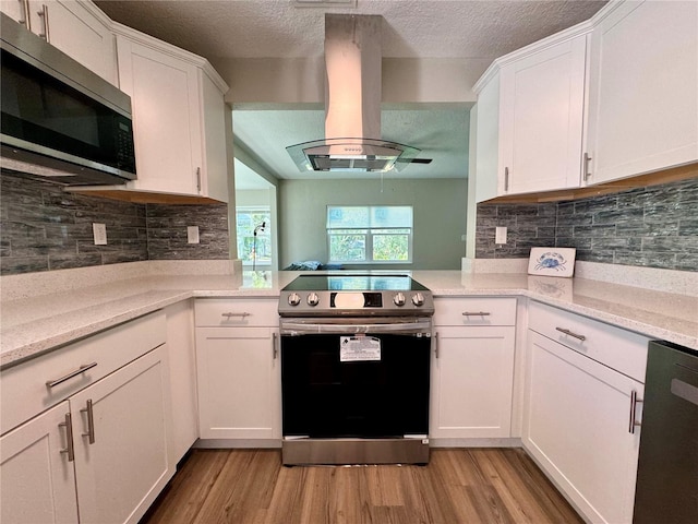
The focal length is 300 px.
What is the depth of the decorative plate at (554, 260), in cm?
195.1
